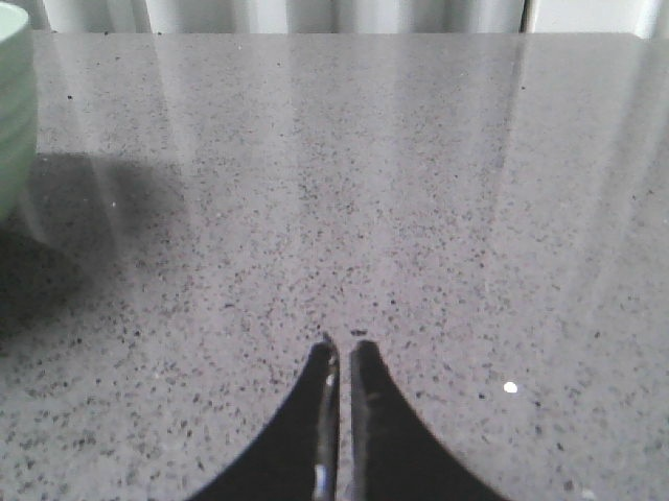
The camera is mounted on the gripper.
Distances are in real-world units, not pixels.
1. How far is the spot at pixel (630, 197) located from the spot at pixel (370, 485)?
10.6 in
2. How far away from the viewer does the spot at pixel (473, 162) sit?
12.5 in
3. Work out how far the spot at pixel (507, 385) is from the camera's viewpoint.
6.8 in
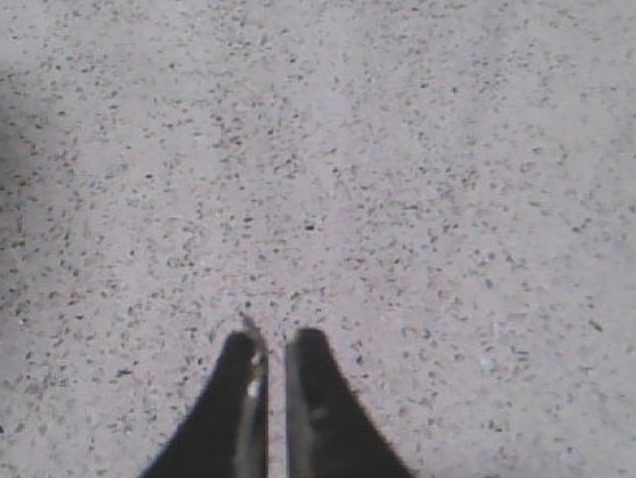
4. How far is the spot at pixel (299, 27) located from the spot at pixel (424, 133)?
3.0 in
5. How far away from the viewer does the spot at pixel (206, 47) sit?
12.3 in
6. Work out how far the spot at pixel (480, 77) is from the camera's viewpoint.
11.9 in
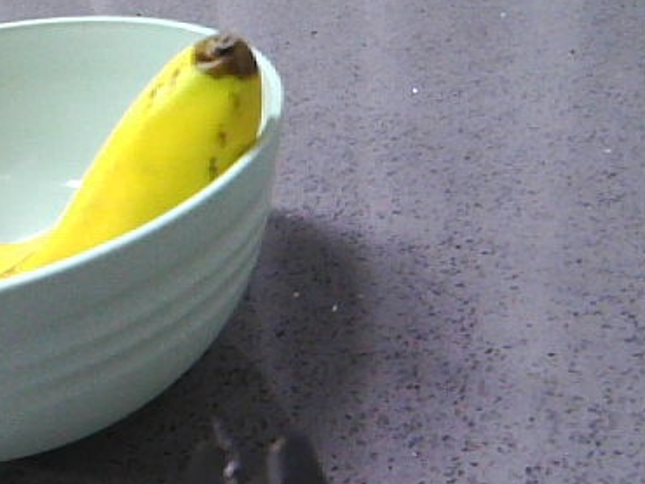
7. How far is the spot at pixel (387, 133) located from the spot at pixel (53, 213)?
7.3 in
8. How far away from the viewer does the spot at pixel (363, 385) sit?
11.2 in
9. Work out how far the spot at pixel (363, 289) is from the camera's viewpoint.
13.0 in
